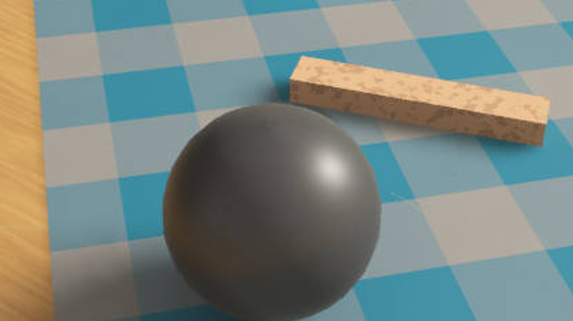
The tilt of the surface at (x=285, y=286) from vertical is 1 deg.
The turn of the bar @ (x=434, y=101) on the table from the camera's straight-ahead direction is 74 deg.
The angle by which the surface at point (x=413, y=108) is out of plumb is 1 deg.
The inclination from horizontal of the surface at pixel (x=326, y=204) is 50 deg.
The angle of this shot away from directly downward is 51 deg.
